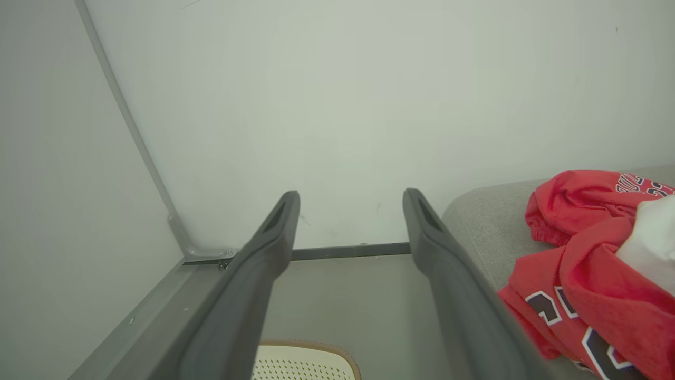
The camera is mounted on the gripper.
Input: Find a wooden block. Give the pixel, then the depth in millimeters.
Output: I don't see any wooden block in this image.
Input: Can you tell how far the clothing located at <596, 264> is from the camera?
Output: 215 mm
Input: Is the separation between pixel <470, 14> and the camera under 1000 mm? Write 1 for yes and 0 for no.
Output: 1
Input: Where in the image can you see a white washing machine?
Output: I can't spot any white washing machine.
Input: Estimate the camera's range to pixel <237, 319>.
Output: 65 mm
